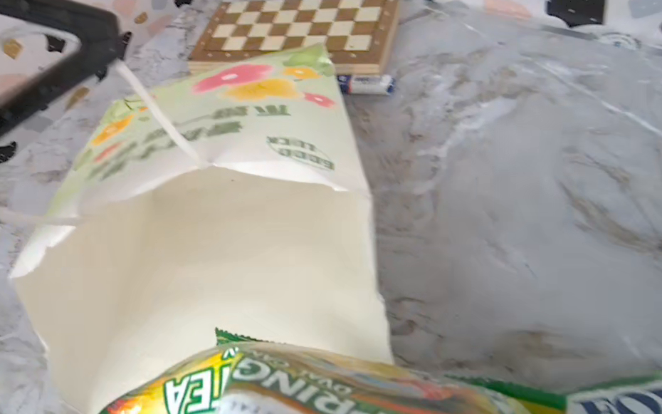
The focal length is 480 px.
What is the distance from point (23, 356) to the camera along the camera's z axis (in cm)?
39.5

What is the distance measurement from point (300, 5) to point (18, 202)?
427 millimetres

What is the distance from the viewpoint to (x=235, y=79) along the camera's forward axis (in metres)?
0.330

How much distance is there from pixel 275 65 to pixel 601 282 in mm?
283

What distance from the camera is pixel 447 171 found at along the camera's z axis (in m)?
0.488

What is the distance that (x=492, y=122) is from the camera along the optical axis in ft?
1.706

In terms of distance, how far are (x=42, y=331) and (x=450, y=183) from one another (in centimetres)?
36.6

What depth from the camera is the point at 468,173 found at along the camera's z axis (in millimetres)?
485

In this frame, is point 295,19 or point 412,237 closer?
point 412,237

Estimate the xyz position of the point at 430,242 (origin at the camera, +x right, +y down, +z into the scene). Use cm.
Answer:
(7.8, 3.0, 44.1)

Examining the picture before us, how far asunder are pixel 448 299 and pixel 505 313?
3.9 cm

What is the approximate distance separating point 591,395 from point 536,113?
0.269 m

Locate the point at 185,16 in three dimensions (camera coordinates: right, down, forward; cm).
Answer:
(-22.5, -27.4, 72.0)

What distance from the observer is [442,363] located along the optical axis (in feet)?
1.239

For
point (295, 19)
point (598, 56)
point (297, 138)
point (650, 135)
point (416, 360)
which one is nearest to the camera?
point (297, 138)

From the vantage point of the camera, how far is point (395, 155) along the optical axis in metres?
0.506

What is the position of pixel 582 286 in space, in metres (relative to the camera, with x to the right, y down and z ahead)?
(0.178, 0.057, 0.410)

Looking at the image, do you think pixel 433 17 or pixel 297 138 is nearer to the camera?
pixel 297 138

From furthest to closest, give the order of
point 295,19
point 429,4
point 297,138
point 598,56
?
point 429,4
point 295,19
point 598,56
point 297,138

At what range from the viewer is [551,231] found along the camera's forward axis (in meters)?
0.440

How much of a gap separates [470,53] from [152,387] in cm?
54.4

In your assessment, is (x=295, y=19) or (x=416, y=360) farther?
(x=295, y=19)

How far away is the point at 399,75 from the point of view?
57.6cm
